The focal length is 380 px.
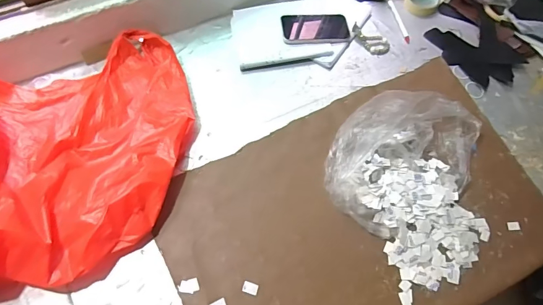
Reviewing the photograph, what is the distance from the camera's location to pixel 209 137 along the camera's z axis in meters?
0.77

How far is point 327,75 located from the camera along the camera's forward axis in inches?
33.01

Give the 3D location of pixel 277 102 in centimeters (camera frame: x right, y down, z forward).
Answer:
(1.4, -10.5, 79.6)

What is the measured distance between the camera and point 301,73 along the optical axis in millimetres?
827

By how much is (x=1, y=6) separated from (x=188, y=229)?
540 mm

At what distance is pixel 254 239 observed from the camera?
27.06 inches

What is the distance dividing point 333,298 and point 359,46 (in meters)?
0.55

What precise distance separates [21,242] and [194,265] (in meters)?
0.26

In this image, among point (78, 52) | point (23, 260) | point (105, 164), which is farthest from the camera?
point (78, 52)

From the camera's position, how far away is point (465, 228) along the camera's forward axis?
67.5 cm

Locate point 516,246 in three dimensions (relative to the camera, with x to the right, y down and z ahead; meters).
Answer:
(0.452, 0.174, 0.662)

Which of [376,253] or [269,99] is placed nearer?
[376,253]

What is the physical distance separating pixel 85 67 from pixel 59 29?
0.09 m

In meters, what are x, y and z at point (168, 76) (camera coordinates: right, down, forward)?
(-0.208, -0.156, 0.795)

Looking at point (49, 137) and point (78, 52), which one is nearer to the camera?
point (49, 137)

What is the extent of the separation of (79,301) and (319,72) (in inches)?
24.60

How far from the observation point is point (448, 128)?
0.77 meters

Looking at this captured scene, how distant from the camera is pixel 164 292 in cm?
64.6

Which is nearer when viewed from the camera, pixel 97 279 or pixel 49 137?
pixel 97 279

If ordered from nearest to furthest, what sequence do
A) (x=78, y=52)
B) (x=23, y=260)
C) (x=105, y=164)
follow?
(x=23, y=260) → (x=105, y=164) → (x=78, y=52)

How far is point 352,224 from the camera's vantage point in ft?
2.24

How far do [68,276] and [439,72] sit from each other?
0.83 metres

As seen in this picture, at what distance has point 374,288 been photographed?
25.42 inches
